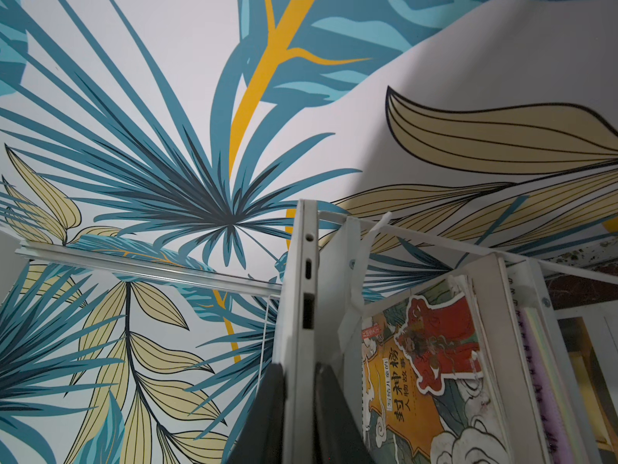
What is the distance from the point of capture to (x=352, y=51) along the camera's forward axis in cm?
18.2

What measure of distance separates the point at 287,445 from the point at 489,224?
37.1 cm

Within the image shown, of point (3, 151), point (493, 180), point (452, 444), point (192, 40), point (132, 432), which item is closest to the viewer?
point (192, 40)

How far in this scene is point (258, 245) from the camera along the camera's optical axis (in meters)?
0.490

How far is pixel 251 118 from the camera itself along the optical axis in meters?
0.239

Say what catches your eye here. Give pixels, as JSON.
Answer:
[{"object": "laptop", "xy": [303, 289]}]

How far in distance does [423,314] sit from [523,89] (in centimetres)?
21.1

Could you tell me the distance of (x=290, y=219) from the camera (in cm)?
39.4

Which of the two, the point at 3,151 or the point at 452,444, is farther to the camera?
the point at 3,151

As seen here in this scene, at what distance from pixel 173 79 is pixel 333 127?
0.143 m

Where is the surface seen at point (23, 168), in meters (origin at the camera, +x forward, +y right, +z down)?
(0.343, -0.399, -0.083)

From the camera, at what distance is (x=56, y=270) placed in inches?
23.33

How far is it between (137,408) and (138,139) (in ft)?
1.797

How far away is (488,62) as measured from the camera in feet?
0.592

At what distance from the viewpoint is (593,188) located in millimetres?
271

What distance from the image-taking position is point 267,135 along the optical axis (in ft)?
0.840

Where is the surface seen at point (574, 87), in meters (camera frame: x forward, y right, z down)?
(0.189, 0.186, -0.095)

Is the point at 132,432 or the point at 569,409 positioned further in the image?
the point at 132,432
